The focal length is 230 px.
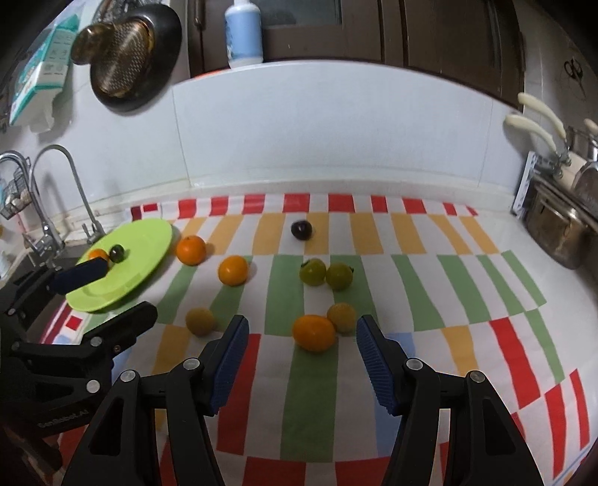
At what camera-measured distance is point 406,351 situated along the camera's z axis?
17.6 cm

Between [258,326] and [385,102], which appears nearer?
[258,326]

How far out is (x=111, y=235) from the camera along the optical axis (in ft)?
1.076

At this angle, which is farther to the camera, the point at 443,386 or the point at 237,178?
the point at 237,178

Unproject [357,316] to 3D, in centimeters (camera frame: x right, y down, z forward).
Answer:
(5.3, 5.7, 21.2)

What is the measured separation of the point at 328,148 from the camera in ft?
1.154

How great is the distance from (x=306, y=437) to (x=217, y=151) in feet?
1.361

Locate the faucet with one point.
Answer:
(79, 186)

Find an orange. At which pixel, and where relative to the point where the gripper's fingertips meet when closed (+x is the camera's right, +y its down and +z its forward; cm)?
(313, 332), offset (0.7, 2.2, 4.5)

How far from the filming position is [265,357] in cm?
18.2

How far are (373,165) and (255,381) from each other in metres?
0.368

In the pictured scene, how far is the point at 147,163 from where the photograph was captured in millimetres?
355

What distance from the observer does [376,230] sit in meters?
0.324

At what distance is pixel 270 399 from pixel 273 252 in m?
0.182

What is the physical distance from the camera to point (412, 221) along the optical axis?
34.2 cm

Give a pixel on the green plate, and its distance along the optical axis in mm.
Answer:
(146,239), 324 mm

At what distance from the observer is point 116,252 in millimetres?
274

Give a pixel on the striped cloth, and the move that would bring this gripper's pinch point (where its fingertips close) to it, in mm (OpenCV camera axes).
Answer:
[310,377], offset (5, 59, 37)

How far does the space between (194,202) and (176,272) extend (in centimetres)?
17.6

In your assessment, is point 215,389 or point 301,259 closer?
point 215,389

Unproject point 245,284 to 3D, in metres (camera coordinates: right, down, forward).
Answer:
(-0.063, 0.030, 0.251)
